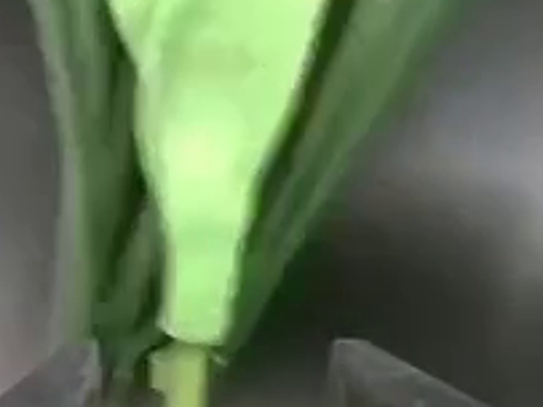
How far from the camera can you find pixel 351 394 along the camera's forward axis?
3.79 inches

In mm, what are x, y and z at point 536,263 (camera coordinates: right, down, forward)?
(39, 9, 137)

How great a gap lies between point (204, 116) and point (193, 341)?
33 millimetres

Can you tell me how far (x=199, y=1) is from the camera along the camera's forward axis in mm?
103

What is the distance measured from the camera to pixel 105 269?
4.91 inches

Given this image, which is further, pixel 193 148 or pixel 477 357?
pixel 477 357

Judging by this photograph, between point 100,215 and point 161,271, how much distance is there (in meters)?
0.012

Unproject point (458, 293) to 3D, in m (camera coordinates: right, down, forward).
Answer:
(0.028, 0.014, 0.138)

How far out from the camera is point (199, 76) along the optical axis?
4.19 inches

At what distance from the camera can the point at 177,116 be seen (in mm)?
108

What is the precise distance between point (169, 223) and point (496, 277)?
53mm

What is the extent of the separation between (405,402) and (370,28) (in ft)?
0.162

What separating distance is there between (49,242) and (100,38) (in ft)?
0.132

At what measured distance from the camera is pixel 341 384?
0.329ft

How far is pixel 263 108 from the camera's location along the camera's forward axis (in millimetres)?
109

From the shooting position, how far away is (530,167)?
0.446ft

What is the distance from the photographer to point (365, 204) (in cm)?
13.8

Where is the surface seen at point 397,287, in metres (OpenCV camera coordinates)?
(0.019, 0.013, 0.138)

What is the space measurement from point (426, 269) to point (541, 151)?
0.079 ft

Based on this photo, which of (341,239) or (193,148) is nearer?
(193,148)
